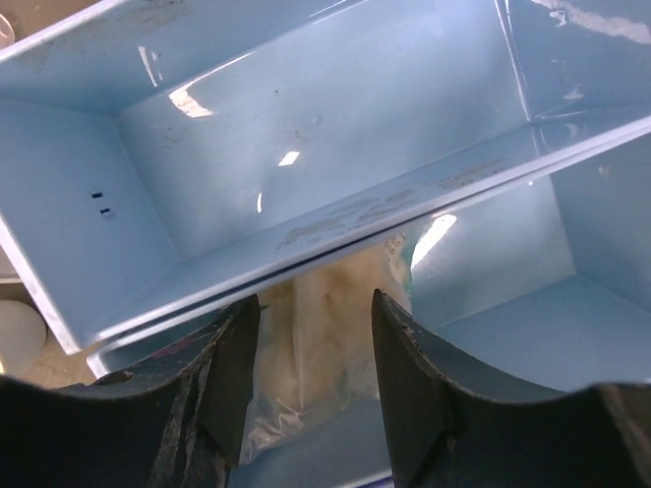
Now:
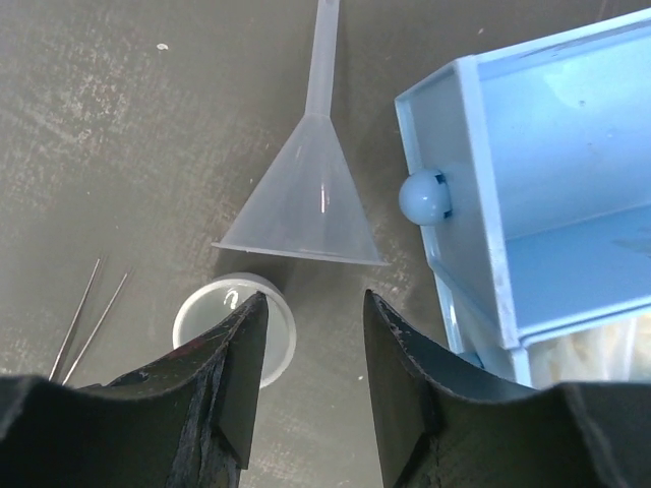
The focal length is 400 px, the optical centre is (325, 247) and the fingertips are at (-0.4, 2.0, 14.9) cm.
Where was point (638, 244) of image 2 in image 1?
[300, 230]
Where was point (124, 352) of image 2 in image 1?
out of view
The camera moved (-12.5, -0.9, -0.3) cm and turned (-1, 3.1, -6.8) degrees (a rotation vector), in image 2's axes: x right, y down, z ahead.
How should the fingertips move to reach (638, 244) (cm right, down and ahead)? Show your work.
Match in image 1: (300, 230)
Lens distortion: small
With the camera's turn undone = (300, 230) rotated by (1, -3.1, 6.8) degrees = (281, 219)
Disparity in x = 281 - 638 = -357 px
Pixels from centre = 281 - 325 = -44 px
Depth = (focal length * move right - pixels from centre * move ahead) / disparity = (400 * (-12.5) - (-44) * (-0.3)) / (-357) = (-5000 - 13.2) / (-357) = -5013.2 / (-357) = 14.0 cm
Right of the camera = (x - centre x) * depth / focal length = (638 - 325) * 14.0 / 400 = 11.0 cm
Down from the camera = (y - centre y) * depth / focal length = (244 - 247) * 14.0 / 400 = -0.1 cm
Offset = (right, down, depth) - fingertips = (11.0, -0.1, 14.0) - (-0.4, 2.0, 14.9) = (11.4, -2.1, -0.9) cm
Would the fingertips close on that exact spot? no
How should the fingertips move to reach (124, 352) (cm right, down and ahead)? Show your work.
Match in image 1: out of view, so can't triangulate
Depth ~ 18.9 cm
Right of the camera = (x - centre x) * depth / focal length = (124 - 325) * 18.9 / 400 = -9.5 cm
Down from the camera = (y - centre y) * depth / focal length = (352 - 247) * 18.9 / 400 = 5.0 cm
Offset = (right, down, depth) - fingertips = (-9.5, 5.0, 18.9) - (-0.4, 2.0, 14.9) = (-9.1, 3.0, 4.0) cm
Would the fingertips close on that exact spot? no
